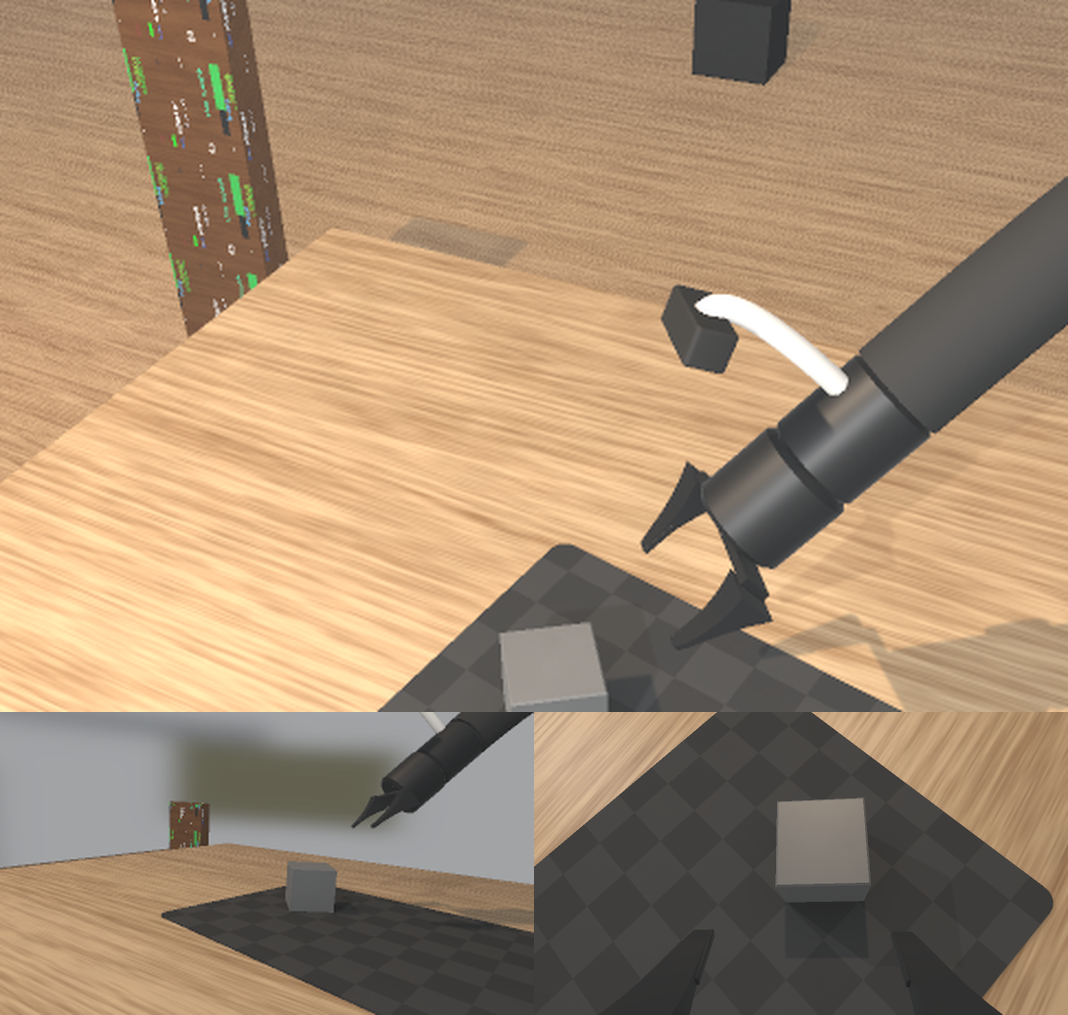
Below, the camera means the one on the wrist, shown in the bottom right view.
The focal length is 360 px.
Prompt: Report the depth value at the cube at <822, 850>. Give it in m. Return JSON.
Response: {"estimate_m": 0.234}

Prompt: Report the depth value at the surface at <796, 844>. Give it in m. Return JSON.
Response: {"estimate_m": 0.237}

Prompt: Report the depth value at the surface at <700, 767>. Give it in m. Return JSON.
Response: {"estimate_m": 0.328}

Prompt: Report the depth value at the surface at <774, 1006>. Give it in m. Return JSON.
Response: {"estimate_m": 0.268}

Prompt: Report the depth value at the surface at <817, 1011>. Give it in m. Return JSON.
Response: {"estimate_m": 0.265}

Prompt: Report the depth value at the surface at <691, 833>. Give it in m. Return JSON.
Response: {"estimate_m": 0.311}

